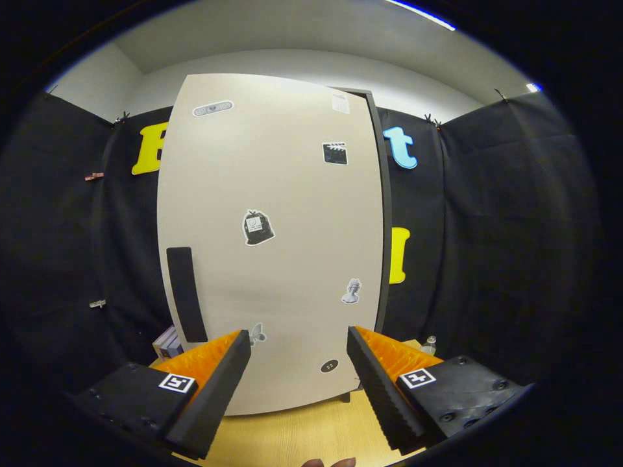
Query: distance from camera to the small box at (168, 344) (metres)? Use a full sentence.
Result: Relative to the camera, the small box at (168, 344) sits at a depth of 0.422 m.
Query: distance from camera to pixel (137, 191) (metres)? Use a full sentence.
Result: Relative to the camera, pixel (137, 191) sits at a depth of 0.731 m.
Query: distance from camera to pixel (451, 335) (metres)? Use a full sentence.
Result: Relative to the camera, pixel (451, 335) sits at a depth of 0.875 m.
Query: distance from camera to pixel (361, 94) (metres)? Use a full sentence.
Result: Relative to the camera, pixel (361, 94) sits at a depth of 0.354 m.
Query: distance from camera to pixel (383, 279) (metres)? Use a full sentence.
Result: Relative to the camera, pixel (383, 279) sits at a depth of 0.382 m.
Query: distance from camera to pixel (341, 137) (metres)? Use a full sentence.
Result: Relative to the camera, pixel (341, 137) sits at a depth of 0.335 m.
